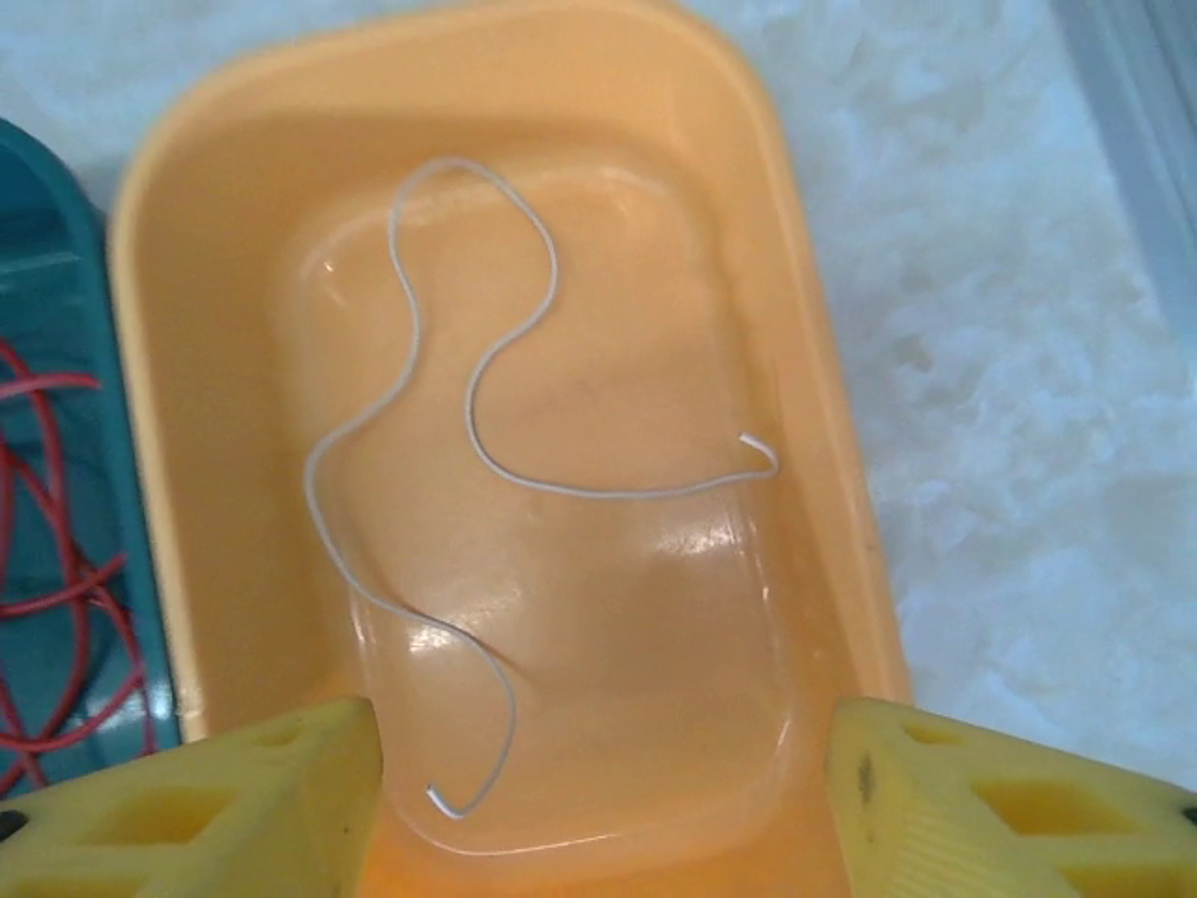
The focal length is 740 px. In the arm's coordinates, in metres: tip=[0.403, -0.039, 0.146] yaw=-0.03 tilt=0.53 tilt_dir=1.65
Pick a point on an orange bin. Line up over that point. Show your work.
Orange bin: at (225, 375)
Where the gripper would land: (626, 606)
Gap right in the picture ≈ -0.111 m
Gap up in the picture ≈ 0.068 m
Picture right, in the arm's axes = (cos(yaw), sin(yaw)) = (cos(-0.03), sin(-0.03)) = (1.000, -0.030)
Picture up, in the arm's axes = (-sin(yaw), cos(yaw)) = (0.030, 1.000)
Move = gap right × picture right + gap up × picture up = -0.111 × (1.000, -0.030) + 0.068 × (0.030, 1.000) = (-0.109, 0.071) m
New position = tip + move = (0.403, -0.039) + (-0.109, 0.071) = (0.294, 0.032) m
Distance to move = √((-0.109)² + 0.071²) = 0.130 m
Lined up before the move (within 0.02 m)? 0.130 ≥ 0.02, so no
